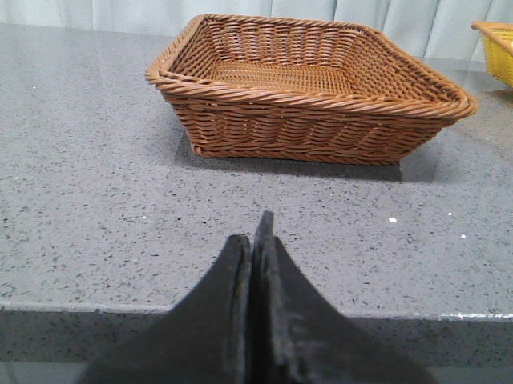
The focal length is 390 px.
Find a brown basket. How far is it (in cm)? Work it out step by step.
Position in the image: (309, 120)
Opposite edges: (149, 82), (474, 98)
Apparent size = sqrt((474 - 149)^2 + (98 - 82)^2) = 325 px
Physical size ≈ 23.1 cm
Depth = focal length * physical size / apparent size = 390 * 23.1 / 325 = 27.7 cm
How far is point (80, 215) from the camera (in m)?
0.235
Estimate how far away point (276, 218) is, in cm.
25.0
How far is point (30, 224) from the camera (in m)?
0.225
